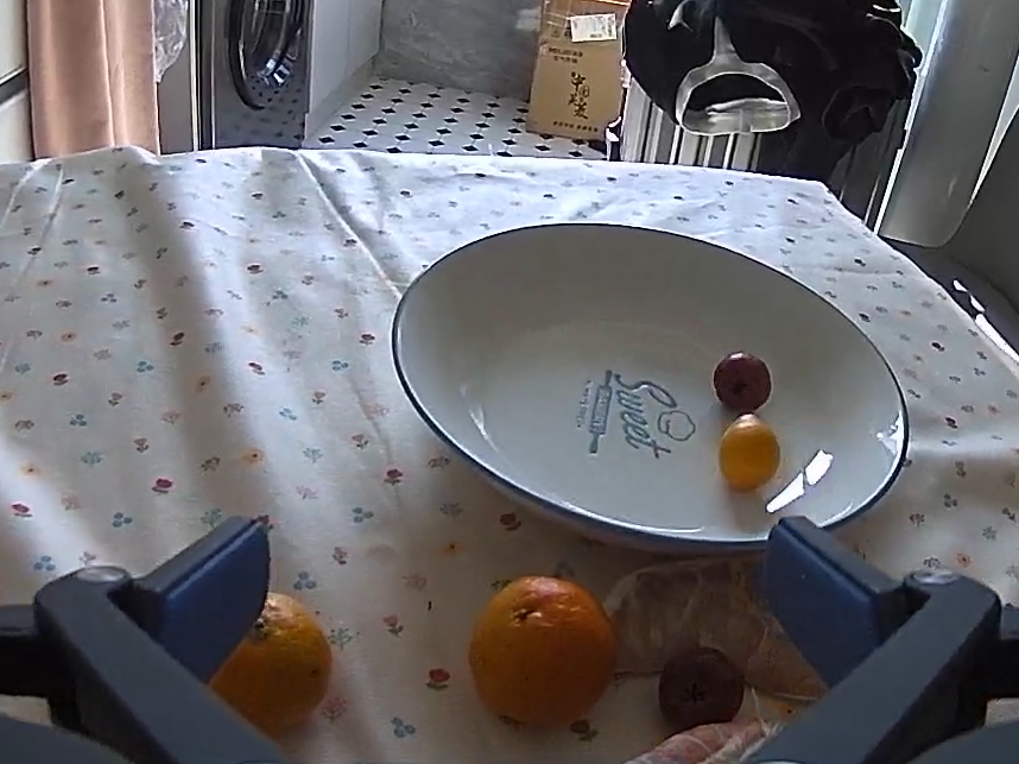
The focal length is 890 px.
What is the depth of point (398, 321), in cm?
34.1
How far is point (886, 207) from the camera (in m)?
1.437
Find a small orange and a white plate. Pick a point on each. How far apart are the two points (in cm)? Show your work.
Small orange: at (540, 655), depth ~ 23.3 cm
White plate: at (561, 354), depth ~ 39.4 cm
Difference in the image plane ~ 7.8 cm
Depth difference = 39.4 - 23.3 = 16.1 cm
Straight-line distance = sqrt(difference in the image plane**2 + depth difference**2) = sqrt(7.8**2 + 16.1**2) = 17.9 cm
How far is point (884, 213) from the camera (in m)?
1.440
